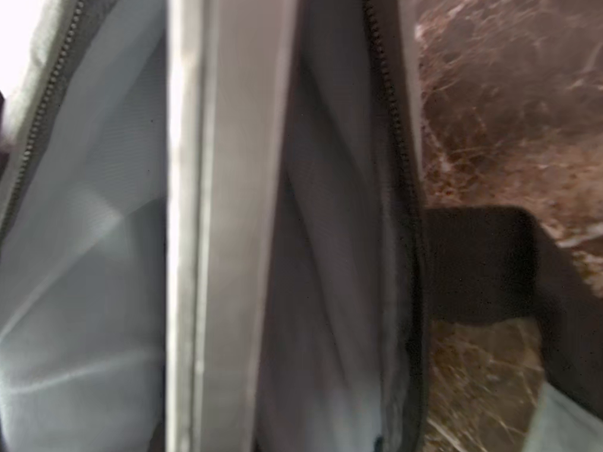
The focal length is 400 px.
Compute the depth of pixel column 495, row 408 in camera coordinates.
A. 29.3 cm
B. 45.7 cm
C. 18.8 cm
C
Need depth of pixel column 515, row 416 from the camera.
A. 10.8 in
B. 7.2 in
B
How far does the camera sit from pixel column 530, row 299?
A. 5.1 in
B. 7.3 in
B
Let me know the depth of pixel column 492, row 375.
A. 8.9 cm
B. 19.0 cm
B
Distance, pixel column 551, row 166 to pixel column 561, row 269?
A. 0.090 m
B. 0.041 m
B
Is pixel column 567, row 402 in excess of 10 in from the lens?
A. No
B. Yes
A
